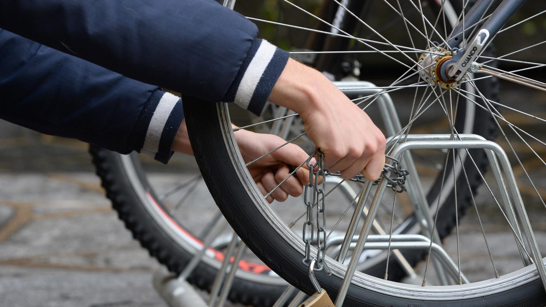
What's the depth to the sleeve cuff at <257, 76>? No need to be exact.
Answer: 86 centimetres
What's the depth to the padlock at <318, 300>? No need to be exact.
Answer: 94 centimetres
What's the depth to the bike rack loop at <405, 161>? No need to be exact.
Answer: 120 centimetres
